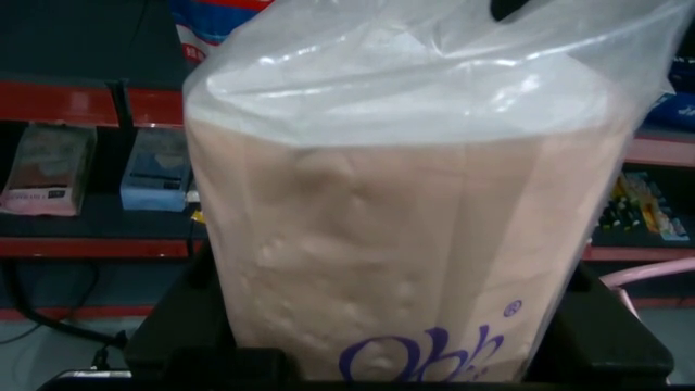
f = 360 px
Quick one: depth of the spot at pixel (103, 285)? Measure in meters. Tell me briefly.
Answer: Depth: 0.982 meters.
How much distance separates the camera from the spot at pixel (136, 17)? Measure in meters. Tell me briefly.
Answer: 0.393 meters from the camera.
depth from camera for the spot at pixel (108, 303)
Measure in meters. Tell me briefly.
Answer: Roughly 0.968 meters.
Can you tell how far the spot at pixel (161, 72) is from the camera? Measure in meters. Tell me briefly.
Answer: Depth: 0.360 meters.
The spot at pixel (136, 17) is how far from the spot at pixel (108, 303)? Measure in meters. Tell me briefly.
Answer: I get 0.863 meters.
Determine the additional camera distance of the spot at pixel (33, 361) over the spot at pixel (147, 154). Measure in meters. Tell me briefly.
Answer: 0.206 meters.
Roughly how far is the spot at pixel (103, 285) from the spot at pixel (147, 154) in the actual scene? Measure in meters. Tell me briefly.
Answer: About 0.496 meters, straight-line.
Can you tell how far the spot at pixel (93, 202) is from the camera? Measure in meters. Tell me briefly.
Answer: It's roughly 0.704 meters from the lens.
